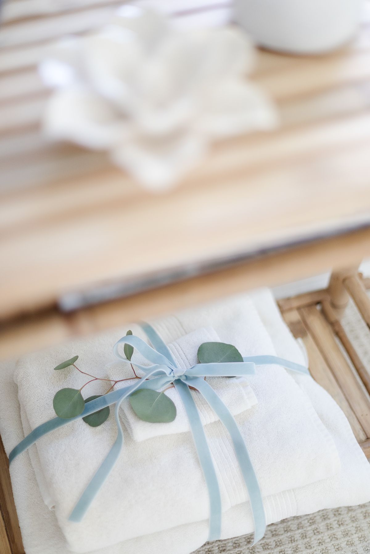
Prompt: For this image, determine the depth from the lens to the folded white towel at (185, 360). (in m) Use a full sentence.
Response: The folded white towel at (185, 360) sits 0.807 m from the camera.

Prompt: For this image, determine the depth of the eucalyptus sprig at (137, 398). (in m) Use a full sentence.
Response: The eucalyptus sprig at (137, 398) sits 0.739 m from the camera.

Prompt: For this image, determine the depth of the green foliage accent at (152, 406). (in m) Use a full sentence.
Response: The green foliage accent at (152, 406) sits 0.740 m from the camera.

